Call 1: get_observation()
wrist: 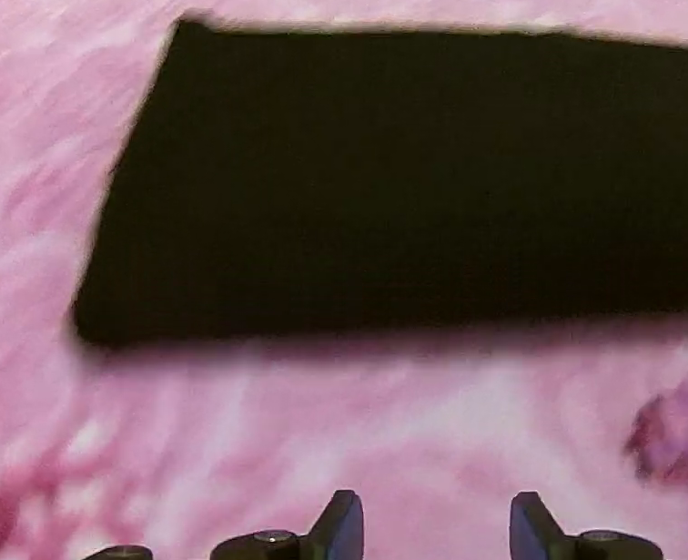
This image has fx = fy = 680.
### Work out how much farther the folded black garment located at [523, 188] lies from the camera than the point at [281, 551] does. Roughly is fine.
around 177 millimeters

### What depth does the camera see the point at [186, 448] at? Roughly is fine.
around 214 millimeters

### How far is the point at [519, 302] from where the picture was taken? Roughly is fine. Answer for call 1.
around 236 millimeters

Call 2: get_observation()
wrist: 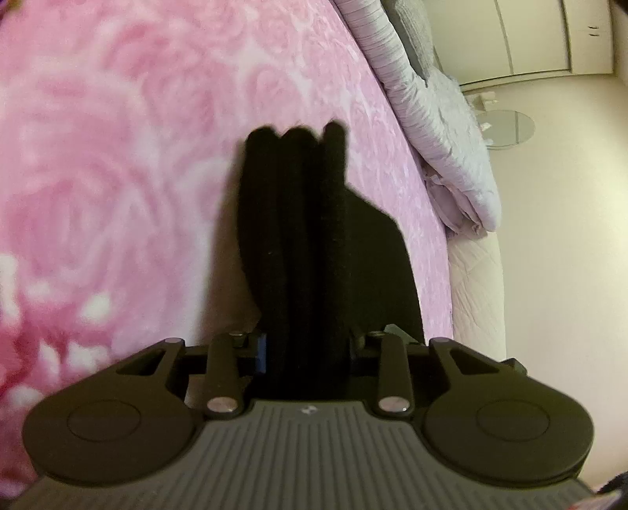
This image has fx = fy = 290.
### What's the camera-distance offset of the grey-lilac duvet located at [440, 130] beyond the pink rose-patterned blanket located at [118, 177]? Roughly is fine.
around 710 millimeters

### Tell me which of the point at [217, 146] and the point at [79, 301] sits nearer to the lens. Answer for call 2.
the point at [79, 301]

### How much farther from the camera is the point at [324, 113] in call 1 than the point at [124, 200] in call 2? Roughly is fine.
190 millimeters

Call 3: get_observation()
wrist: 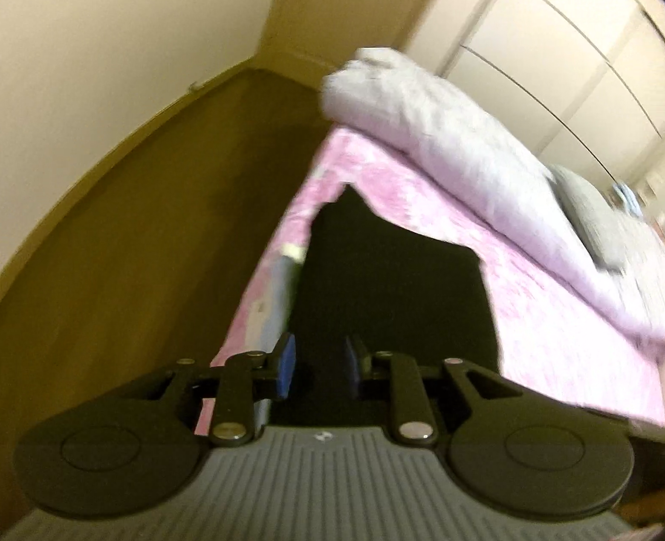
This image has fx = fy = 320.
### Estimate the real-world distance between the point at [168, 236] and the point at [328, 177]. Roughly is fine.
around 669 millimeters

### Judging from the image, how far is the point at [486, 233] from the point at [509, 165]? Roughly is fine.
around 222 millimeters

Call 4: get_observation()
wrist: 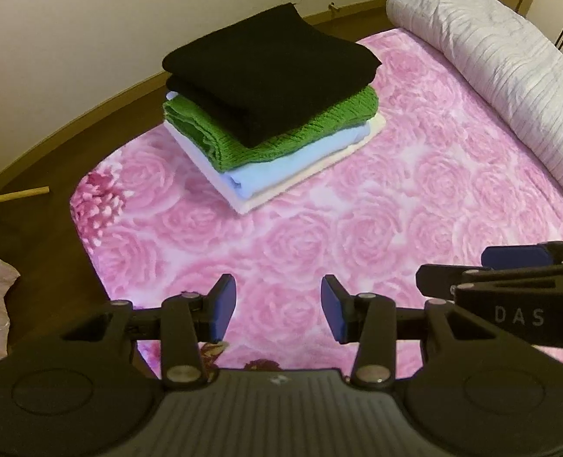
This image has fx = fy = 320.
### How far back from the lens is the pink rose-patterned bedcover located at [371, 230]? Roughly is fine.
around 474 millimeters

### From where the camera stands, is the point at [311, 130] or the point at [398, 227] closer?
the point at [311, 130]

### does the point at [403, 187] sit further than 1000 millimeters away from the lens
no

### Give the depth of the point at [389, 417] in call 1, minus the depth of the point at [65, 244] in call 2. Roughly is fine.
131 millimeters

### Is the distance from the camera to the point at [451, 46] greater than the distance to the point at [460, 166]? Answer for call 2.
yes

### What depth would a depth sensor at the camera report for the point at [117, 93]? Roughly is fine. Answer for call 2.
around 115 millimeters

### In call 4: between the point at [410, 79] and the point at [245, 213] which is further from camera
the point at [410, 79]

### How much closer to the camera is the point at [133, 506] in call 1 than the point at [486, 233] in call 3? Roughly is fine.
528 millimeters

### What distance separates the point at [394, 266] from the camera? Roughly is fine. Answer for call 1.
around 241 millimeters

